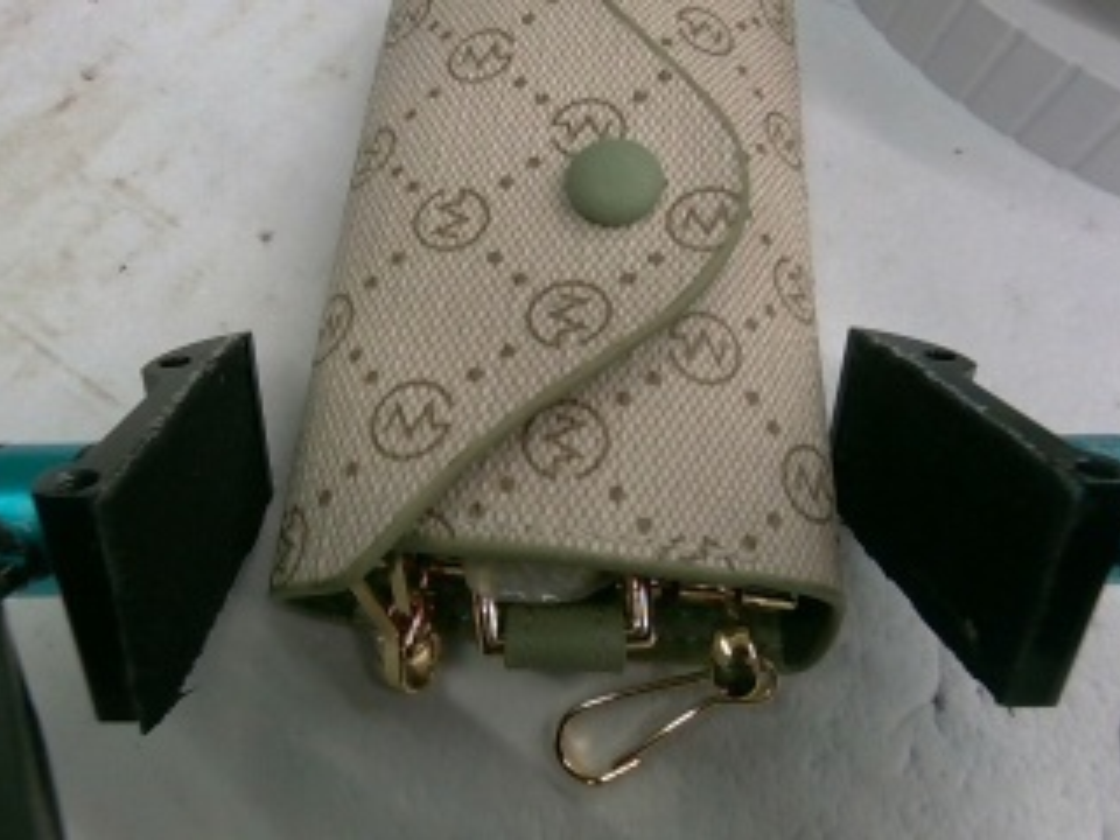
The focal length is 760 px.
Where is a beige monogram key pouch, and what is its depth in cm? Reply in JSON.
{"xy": [565, 432], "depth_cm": 7.4}
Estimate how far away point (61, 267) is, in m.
0.11
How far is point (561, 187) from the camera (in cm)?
8.1
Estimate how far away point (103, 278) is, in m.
0.11
